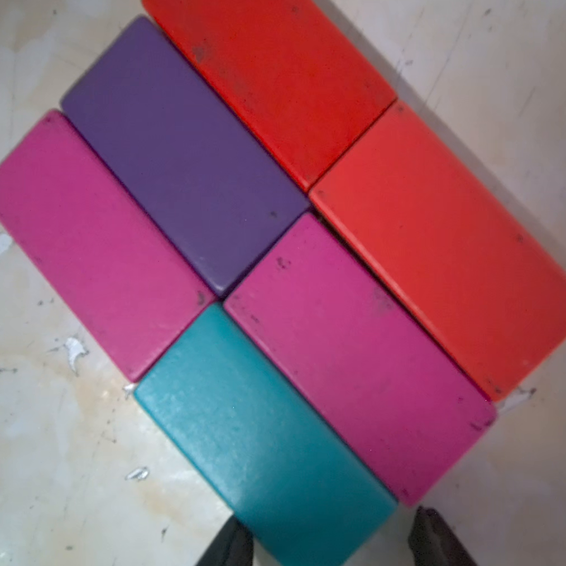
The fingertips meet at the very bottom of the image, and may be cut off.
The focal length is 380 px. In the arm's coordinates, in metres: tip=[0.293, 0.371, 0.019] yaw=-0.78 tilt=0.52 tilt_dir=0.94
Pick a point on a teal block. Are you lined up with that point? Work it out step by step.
Teal block: at (260, 443)
Going straight down, the gripper lands at: (333, 533)
Offset right in the picture ≈ -0.015 m
Offset up in the picture ≈ 0.024 m
Picture right, in the arm's axes = (cos(yaw), sin(yaw)) = (cos(-0.78), sin(-0.78)) = (0.711, -0.703)
Picture up, in the arm's axes = (-sin(yaw), cos(yaw)) = (0.703, 0.711)
Move = offset right · picture right + offset up · picture up = -0.015 · (0.711, -0.703) + 0.024 · (0.703, 0.711) = (0.006, 0.028) m
New position = tip + move = (0.293, 0.371) + (0.006, 0.028) = (0.299, 0.399) m
Distance to move = √(0.006² + 0.028²) = 0.029 m
Lined up (within 0.02 m)? 0.029 ≥ 0.02, so no
